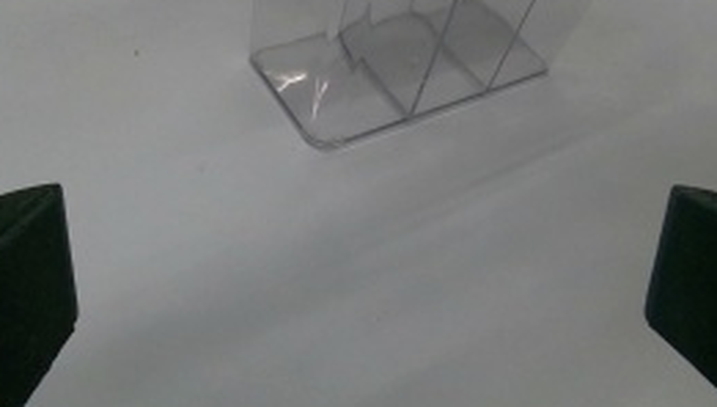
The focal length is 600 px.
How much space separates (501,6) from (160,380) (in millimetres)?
166

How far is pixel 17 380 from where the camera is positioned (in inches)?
2.90

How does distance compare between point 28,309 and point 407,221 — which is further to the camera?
point 407,221

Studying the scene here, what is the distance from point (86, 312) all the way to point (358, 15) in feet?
0.390

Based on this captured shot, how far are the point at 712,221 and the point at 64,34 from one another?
229 mm

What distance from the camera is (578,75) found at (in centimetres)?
28.2

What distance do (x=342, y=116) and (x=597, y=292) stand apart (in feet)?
0.362

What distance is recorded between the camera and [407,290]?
0.193 meters

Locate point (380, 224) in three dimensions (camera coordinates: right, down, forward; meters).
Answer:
(0.007, 0.007, 0.206)

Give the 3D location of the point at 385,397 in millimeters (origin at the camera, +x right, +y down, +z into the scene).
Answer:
(8, 55, 170)

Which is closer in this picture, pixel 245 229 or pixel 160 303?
pixel 160 303

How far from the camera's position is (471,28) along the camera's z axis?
21.5 cm

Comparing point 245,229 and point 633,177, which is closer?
point 245,229

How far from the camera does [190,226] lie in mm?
189

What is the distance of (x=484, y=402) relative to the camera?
0.176 m

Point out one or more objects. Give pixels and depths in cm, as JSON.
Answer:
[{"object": "organizer", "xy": [432, 17], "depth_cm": 19.9}]

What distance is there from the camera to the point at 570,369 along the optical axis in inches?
7.43

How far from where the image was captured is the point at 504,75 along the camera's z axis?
0.834 feet
